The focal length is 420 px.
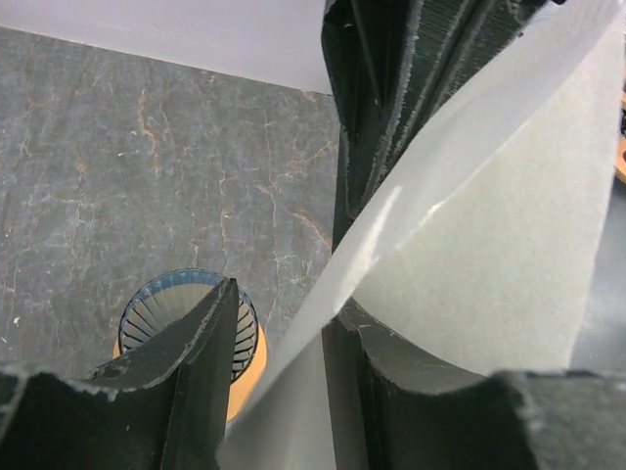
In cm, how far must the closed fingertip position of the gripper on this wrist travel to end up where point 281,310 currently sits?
38.4

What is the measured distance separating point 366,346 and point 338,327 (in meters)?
0.017

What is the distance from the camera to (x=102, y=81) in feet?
2.213

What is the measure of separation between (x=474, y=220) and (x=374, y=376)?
0.265ft

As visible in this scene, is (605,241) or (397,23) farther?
(605,241)

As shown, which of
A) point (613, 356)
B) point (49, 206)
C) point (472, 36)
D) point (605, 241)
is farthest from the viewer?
point (605, 241)

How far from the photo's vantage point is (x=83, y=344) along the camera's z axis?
45.0 centimetres

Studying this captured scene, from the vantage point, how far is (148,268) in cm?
51.5

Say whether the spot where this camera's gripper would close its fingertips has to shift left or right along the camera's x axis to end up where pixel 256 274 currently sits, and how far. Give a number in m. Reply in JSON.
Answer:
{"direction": "left", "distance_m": 0.061}

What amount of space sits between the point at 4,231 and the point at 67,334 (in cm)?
16.7

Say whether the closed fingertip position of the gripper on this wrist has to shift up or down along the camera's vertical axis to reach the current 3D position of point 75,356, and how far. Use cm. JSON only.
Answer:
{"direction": "down", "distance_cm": 11.4}

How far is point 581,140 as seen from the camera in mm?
134

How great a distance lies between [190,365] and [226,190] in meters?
0.550

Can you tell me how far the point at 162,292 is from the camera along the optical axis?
1.024 ft

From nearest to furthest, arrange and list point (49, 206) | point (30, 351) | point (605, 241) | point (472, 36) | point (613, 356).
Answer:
point (472, 36), point (30, 351), point (49, 206), point (613, 356), point (605, 241)

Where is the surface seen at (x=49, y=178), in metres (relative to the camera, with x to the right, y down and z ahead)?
(-0.362, -0.077, 0.552)

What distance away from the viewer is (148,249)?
53.0 centimetres

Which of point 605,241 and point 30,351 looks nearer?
point 30,351

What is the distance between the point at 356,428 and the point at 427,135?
0.308ft

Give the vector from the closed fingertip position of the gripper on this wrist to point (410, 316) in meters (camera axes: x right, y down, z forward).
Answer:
(0.044, 0.008, -0.007)

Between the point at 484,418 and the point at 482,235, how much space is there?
4.23 inches

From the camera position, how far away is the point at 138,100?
668mm

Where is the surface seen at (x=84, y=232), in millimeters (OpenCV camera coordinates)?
(-294, -3, 522)

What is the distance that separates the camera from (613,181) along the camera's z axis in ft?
2.640

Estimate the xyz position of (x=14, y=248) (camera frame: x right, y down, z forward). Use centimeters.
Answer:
(-36.6, 1.6, 48.9)

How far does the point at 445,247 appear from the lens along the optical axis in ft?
0.449

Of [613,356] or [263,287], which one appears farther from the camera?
[613,356]
